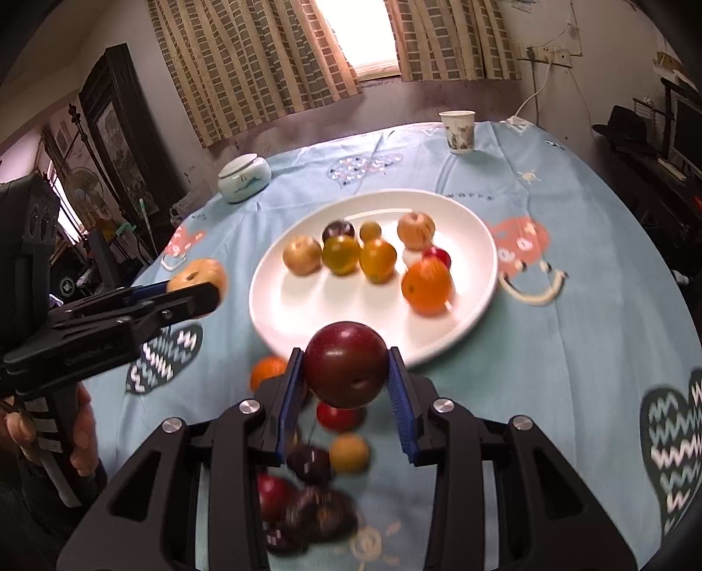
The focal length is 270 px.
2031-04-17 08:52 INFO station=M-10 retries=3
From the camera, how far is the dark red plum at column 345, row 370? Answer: Roughly 10.3 cm from the viewpoint.
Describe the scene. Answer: A table with a light blue patterned cloth holds a large white plate of round fruits, with more fruit lying nearby. A black gripper in the foreground holds a dark red round fruit, and another gripper on the left holds a pale orange one. Behind the table are a paper cup, a lidded pot, patterned curtains and a bright window.
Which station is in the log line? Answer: The station is M-10.
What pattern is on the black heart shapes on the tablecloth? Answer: They have white zigzag lines across them.
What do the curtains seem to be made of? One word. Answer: Fabric
